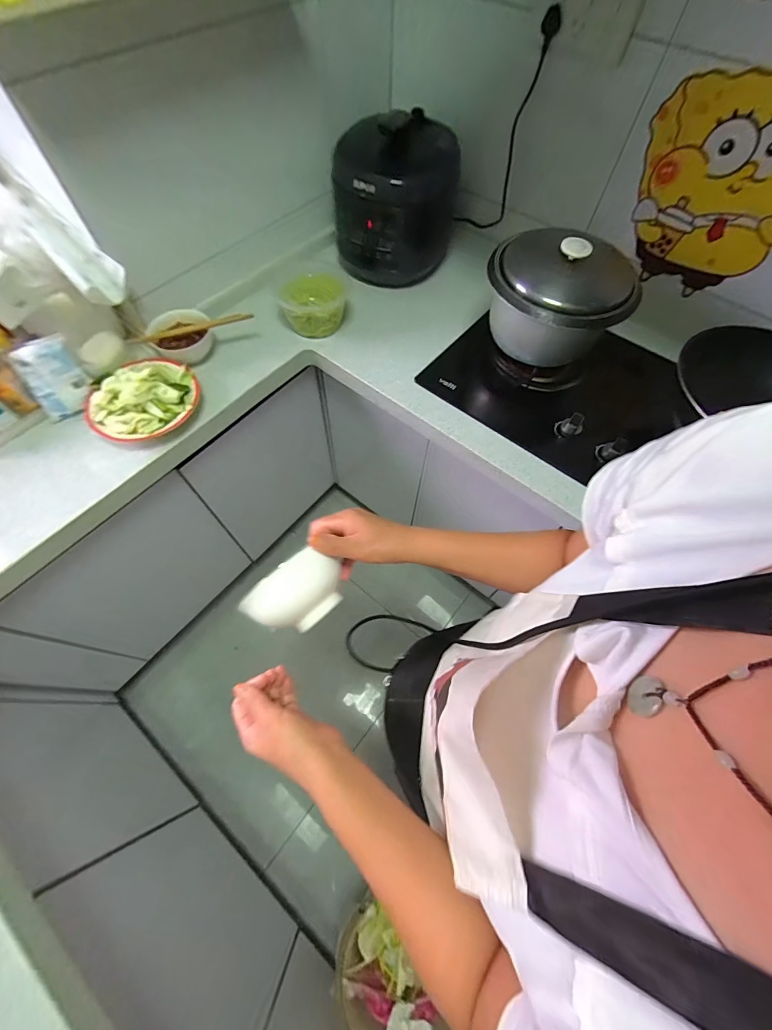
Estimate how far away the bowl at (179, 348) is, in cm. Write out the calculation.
Edge pixels: (146, 335), (214, 335)
Physical size ≈ 14.9 cm
Size in the image = 214 − 146 = 68 px
Focal length ≈ 380 px
Distance from the camera = focal length × physical size ÷ size in the image = 380 × 14.9 ÷ 68 = 83.3 cm
